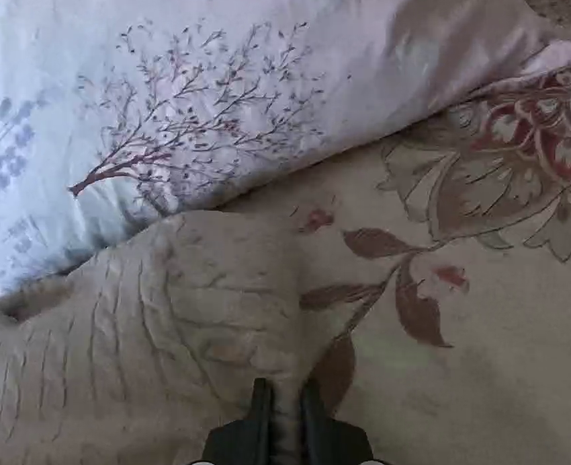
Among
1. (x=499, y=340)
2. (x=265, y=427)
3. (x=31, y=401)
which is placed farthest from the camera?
(x=31, y=401)

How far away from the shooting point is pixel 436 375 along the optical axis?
0.397ft

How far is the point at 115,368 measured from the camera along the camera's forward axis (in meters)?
0.13

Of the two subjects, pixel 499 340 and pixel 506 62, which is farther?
pixel 506 62

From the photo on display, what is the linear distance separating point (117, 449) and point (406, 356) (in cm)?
10.0

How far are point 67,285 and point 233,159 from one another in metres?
0.12

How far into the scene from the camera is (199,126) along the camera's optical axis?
7.10 inches

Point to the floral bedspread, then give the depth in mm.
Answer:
[556, 322], 112 mm

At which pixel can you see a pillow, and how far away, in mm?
(127, 52), 167 mm

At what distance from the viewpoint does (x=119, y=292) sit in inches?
6.38

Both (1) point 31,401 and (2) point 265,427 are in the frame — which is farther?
(1) point 31,401

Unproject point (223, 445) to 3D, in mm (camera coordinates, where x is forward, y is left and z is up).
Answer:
(85, 14, -48)

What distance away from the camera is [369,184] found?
193 mm

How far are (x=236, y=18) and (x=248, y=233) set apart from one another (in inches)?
3.62

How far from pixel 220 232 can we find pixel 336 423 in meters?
0.10

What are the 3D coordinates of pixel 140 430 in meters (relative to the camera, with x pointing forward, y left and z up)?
(0.113, 0.046, -0.060)

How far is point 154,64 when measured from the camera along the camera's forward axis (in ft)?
0.55

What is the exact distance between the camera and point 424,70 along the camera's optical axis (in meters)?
0.17

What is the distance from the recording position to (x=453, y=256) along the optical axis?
147 millimetres

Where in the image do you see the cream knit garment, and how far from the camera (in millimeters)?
(101, 322), 154 millimeters
